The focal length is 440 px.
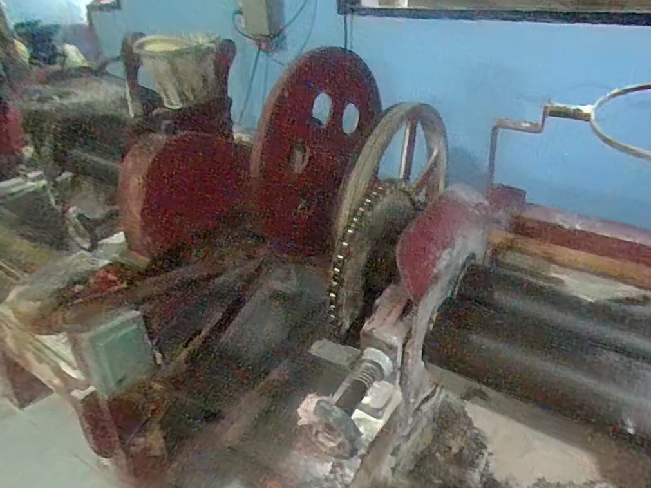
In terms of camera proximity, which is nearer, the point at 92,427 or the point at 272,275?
the point at 92,427

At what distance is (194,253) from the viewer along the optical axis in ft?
4.539

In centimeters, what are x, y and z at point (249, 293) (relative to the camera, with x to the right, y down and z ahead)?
(-27.8, 18.2, 165.7)

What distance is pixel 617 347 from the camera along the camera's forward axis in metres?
1.130

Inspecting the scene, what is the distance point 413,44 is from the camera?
6.458 feet

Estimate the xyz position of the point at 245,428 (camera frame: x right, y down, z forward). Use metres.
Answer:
(-0.304, 0.704, 1.708)

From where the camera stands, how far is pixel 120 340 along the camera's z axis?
1246 millimetres

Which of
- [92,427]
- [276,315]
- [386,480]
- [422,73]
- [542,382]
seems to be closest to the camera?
[386,480]

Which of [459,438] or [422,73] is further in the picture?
[422,73]

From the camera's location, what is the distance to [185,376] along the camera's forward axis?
152.3 cm

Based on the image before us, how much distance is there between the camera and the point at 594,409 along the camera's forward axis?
105.3 cm

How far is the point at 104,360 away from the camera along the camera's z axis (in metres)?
1.252

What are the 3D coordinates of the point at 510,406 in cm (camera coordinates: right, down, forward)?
(47.1, 41.4, 109.7)

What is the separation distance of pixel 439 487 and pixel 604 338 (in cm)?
60.5

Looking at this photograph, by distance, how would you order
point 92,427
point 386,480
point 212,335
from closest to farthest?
point 386,480 → point 92,427 → point 212,335

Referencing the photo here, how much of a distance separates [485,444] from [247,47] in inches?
84.35

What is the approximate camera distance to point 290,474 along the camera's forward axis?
670 mm

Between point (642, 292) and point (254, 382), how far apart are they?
1.370m

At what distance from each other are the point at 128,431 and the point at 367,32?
6.024 feet

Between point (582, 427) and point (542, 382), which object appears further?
point (542, 382)

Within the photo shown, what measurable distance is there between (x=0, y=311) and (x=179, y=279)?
0.858m

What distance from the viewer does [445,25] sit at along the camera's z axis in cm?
188.5

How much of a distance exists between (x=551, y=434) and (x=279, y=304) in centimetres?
106.5
